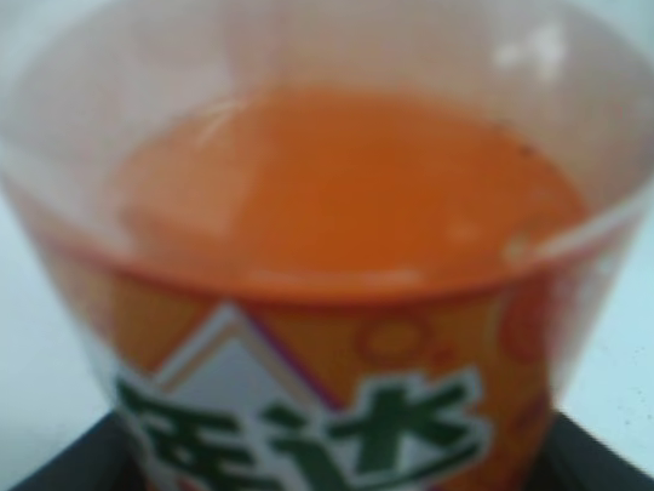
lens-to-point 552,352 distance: 24.5 centimetres
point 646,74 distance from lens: 38.0 centimetres
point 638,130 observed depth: 34.6 centimetres
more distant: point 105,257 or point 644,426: Point 105,257
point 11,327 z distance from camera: 24.1 centimetres
